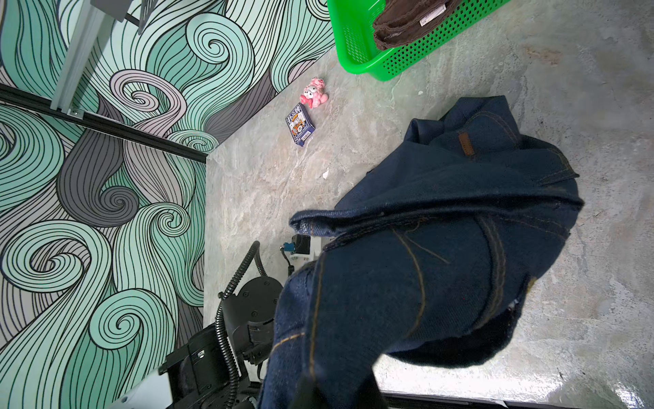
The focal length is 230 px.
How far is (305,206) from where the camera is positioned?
55.1 cm

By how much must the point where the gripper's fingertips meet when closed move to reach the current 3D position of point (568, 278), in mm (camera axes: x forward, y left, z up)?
(182, -282, -37)

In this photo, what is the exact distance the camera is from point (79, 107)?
653 mm

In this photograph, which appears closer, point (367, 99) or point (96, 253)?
point (367, 99)

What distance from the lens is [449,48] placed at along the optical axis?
0.41m

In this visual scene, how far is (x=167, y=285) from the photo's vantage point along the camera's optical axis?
28.78 inches

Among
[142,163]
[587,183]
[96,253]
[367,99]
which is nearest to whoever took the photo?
[587,183]

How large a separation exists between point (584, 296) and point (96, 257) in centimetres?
100.9

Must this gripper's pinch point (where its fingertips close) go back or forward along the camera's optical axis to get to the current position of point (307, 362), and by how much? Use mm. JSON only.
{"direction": "back", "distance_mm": 23}

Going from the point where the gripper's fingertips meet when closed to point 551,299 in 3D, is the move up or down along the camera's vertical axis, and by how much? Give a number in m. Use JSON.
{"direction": "down", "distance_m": 0.062}

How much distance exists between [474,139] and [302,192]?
0.38 m

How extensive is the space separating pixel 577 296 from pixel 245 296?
0.39 meters

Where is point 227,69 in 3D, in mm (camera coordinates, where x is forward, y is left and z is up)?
(638, 301, 345)

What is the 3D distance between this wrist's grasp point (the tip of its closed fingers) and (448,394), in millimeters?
350

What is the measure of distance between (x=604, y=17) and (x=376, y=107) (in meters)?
0.32

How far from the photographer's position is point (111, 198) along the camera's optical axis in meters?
0.69

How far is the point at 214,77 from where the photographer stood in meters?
0.66

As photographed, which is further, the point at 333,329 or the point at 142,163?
the point at 142,163

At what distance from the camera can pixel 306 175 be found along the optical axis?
56.9 cm

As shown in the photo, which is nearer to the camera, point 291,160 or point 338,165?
point 338,165

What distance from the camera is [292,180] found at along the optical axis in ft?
1.95

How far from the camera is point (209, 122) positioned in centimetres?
80.1

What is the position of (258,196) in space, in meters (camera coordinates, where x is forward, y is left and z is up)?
(0.667, 0.224, 0.013)

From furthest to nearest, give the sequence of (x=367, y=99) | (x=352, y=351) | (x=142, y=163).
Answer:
(x=142, y=163) → (x=367, y=99) → (x=352, y=351)

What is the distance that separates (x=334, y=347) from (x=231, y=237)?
71.6cm

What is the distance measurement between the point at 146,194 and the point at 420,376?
0.91m

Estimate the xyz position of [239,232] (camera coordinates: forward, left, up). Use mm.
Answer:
(694, 291, -87)
